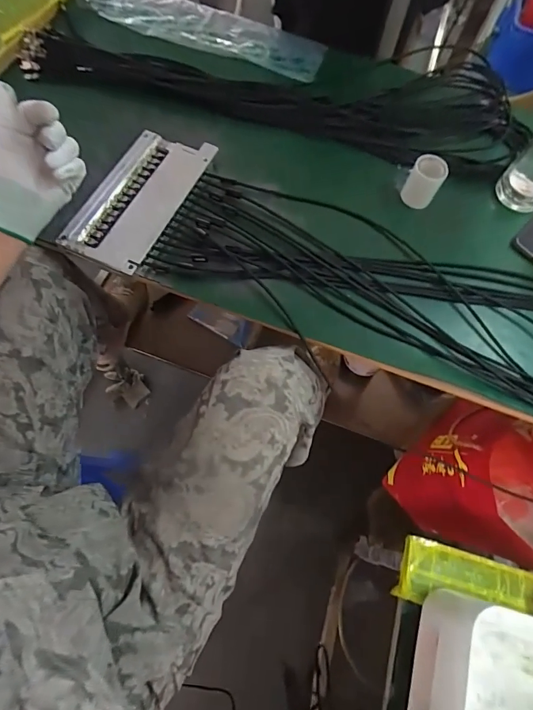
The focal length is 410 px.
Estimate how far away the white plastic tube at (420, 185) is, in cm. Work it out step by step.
Opposite edges: (439, 156), (406, 206)
Actual size: about 7.8 cm
Size in pixels = sqrt((439 - 406)^2 + (206 - 156)^2) = 60 px
Distance from the camera = focal length * actual size / size in pixels = 410 * 7.8 / 60 = 53.3 cm
